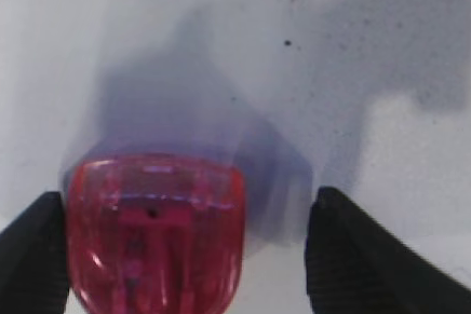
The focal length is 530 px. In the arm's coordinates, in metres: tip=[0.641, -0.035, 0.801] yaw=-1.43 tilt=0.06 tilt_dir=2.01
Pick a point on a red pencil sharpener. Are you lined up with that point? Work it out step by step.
Red pencil sharpener: at (156, 249)
Where the gripper would land: (183, 204)
Offset right in the picture ~ -0.005 m
Offset up in the picture ~ -0.001 m
Picture right, in the arm's axes = (cos(yaw), sin(yaw)) = (cos(-1.43), sin(-1.43)) = (0.140, -0.990)
Picture up, in the arm's axes = (-sin(yaw), cos(yaw)) = (0.990, 0.140)
Move = offset right * picture right + offset up * picture up = -0.005 * (0.140, -0.990) + (-0.001) * (0.990, 0.140) = (-0.002, 0.005) m
Target = tip + move = (0.641, -0.035) + (-0.002, 0.005) = (0.639, -0.030) m
Length of the move = sqrt((-0.002)**2 + 0.005**2) = 0.005 m
Lined up (within 0.02 m)? 0.005 < 0.02, so yes
